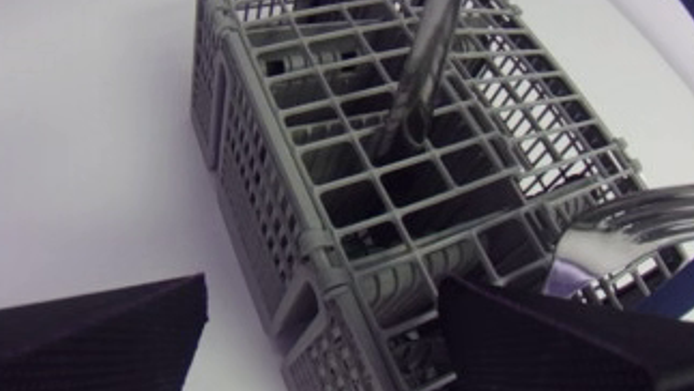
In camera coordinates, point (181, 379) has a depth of 100 millimeters.
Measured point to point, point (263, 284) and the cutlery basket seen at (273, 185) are 67 millimeters apart.
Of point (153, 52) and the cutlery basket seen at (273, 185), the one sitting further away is point (153, 52).
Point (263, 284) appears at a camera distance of 214 millimeters.
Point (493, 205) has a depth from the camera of 171 millimeters.
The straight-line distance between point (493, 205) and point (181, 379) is 120 millimeters.
